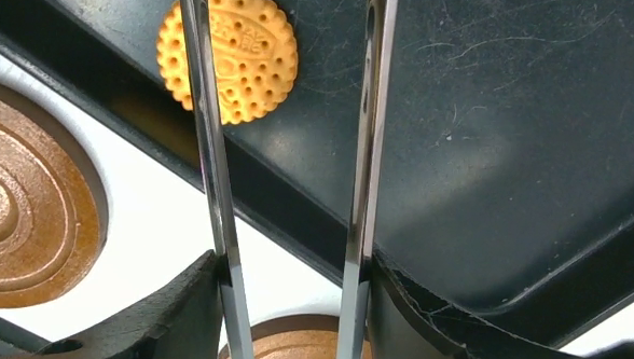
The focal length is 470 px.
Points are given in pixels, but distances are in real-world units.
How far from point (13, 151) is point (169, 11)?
8.3cm

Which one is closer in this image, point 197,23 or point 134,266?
point 197,23

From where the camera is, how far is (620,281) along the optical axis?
21.1 centimetres

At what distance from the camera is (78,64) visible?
156mm

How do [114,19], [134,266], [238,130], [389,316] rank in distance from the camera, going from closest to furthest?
[389,316]
[114,19]
[238,130]
[134,266]

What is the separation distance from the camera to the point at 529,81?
0.184 meters

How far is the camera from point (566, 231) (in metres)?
0.218

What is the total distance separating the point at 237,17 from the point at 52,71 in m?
0.062

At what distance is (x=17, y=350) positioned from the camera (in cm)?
24.7

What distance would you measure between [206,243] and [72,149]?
0.068 metres

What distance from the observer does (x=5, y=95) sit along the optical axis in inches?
6.61

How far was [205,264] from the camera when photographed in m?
0.124

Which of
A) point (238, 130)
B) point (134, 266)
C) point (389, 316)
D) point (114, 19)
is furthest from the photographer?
point (134, 266)

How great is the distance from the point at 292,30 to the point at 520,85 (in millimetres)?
91

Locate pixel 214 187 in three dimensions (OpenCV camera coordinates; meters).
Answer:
(-0.028, 0.002, 0.124)

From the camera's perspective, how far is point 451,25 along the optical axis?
0.172m

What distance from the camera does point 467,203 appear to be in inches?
8.18

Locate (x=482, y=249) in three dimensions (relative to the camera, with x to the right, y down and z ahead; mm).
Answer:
(78, 33, 220)

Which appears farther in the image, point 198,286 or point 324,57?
point 324,57

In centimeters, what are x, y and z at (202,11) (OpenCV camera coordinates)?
(-2.8, -4.1, 11.6)

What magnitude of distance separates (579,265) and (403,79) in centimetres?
13.0

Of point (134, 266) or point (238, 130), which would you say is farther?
point (134, 266)

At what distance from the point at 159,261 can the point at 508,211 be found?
161 millimetres
